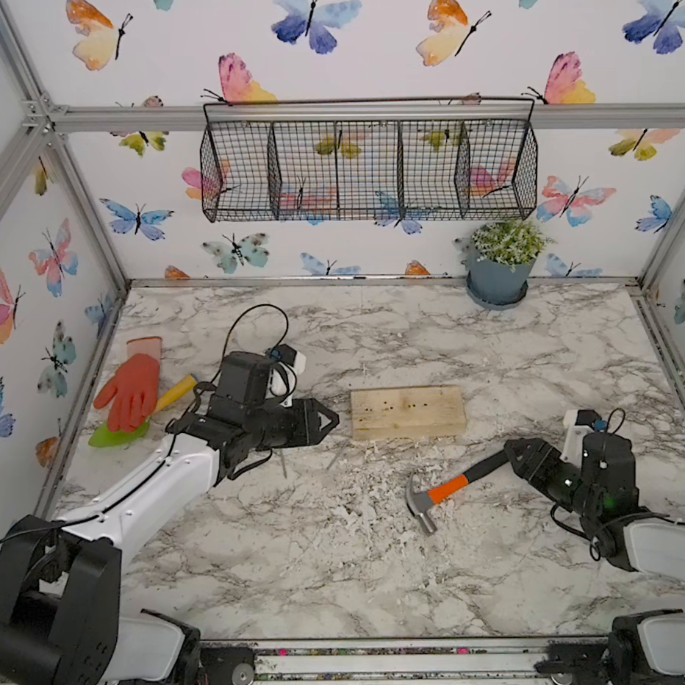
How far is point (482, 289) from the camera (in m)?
1.175
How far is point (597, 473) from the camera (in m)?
0.726
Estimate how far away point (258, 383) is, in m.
0.696
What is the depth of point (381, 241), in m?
1.202
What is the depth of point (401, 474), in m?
0.946
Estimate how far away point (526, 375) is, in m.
1.077
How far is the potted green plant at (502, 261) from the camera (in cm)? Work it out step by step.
Edge pixels: (472, 249), (532, 273)
True size ≈ 12.7 cm
Size in the image = √((532 − 472)² + (273 − 249)²) = 65 px
Focal length ≈ 550 px
Depth = focal length × true size ÷ size in the image = 550 × 12.7 ÷ 65 = 107.5 cm
